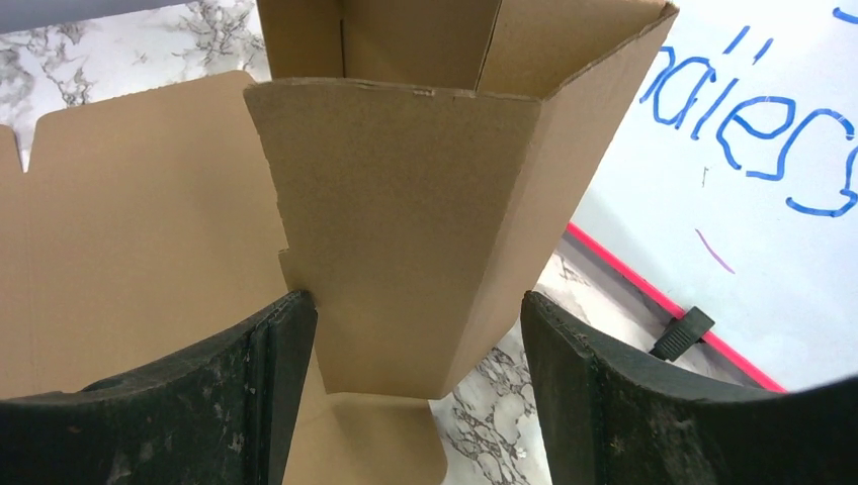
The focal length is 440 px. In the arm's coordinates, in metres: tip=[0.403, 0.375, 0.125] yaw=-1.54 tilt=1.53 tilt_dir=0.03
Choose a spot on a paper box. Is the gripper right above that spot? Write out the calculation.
Paper box: at (405, 223)
Going straight down, the gripper lands at: (416, 300)
Error right in the picture ~ -0.006 m
Error up in the picture ~ -0.005 m (measured parallel to the ground, though from here the point appears above the landing spot)
Picture right, in the arm's axes = (cos(yaw), sin(yaw)) = (cos(-1.54), sin(-1.54)) = (0.031, -1.000)
Picture up, in the arm's axes = (-sin(yaw), cos(yaw)) = (1.000, 0.031)
Move = error right * picture right + error up * picture up = -0.006 * (0.031, -1.000) + (-0.005) * (1.000, 0.031) = (-0.005, 0.006) m
Goal = tip + move = (0.403, 0.375) + (-0.005, 0.006) = (0.398, 0.381) m
Distance to move = sqrt((-0.005)**2 + 0.006**2) = 0.008 m
Lined up (within 0.02 m)? 0.008 < 0.02, so yes
